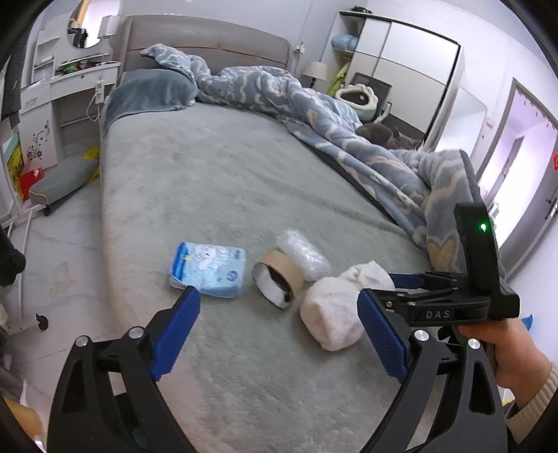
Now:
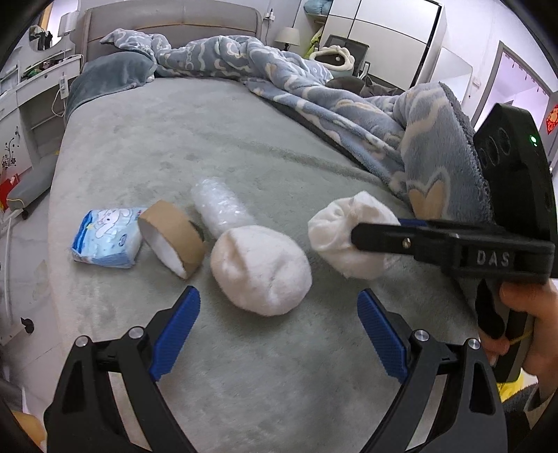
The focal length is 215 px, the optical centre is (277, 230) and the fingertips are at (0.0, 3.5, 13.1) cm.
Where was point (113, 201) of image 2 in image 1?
[199, 235]
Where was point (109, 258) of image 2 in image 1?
[220, 289]
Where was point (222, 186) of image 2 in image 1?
[304, 238]
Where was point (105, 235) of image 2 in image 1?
[208, 268]
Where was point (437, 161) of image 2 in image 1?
[452, 224]
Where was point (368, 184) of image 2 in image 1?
[396, 236]
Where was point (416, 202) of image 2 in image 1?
[433, 253]
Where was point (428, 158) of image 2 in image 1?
[445, 220]
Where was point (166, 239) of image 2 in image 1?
[284, 281]
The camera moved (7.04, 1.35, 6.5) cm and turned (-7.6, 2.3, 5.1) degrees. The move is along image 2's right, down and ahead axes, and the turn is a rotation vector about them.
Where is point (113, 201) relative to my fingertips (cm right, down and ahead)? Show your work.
Same point in image 1: (199, 235)
Lens distortion: too large to triangulate
Depth: about 17.9 cm
Right of the camera: about -17.4 cm
Down from the camera: about -3.1 cm
Offset = (right, down, depth) - fingertips = (-17.4, -3.1, 17.9) - (0.0, 3.5, 13.1) = (-17.4, -6.6, 4.8) cm
Between the fingers? no
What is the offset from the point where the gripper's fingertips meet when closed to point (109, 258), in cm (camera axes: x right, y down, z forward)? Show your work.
Same point in image 1: (220, 289)
Lens distortion: too large to triangulate
Depth: about 12.5 cm
Right of the camera: about -12.7 cm
Down from the camera: about 2.1 cm
Offset = (right, down, depth) - fingertips = (-12.7, 2.1, 12.5) - (0.0, 3.5, 13.1) = (-12.7, -1.4, -0.6) cm
Between the fingers? no
